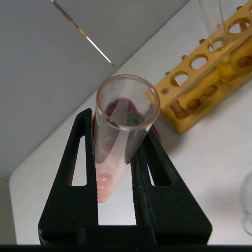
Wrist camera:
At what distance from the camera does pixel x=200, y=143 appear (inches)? Along the camera's viewing axis, pixel x=200, y=143 is 13.6 in out.
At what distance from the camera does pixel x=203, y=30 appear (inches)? Along the camera's viewing axis, pixel x=203, y=30 is 16.8 in out.
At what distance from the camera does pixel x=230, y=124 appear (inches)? Along the camera's viewing axis, pixel x=230, y=124 is 13.3 in out.
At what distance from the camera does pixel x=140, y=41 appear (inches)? Along the camera's viewing axis, pixel x=140, y=41 is 19.1 in out.
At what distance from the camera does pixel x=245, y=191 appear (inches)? Along the camera's viewing axis, pixel x=245, y=191 is 11.5 in out.
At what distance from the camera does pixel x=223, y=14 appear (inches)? Along the camera's viewing axis, pixel x=223, y=14 is 16.5 in out.
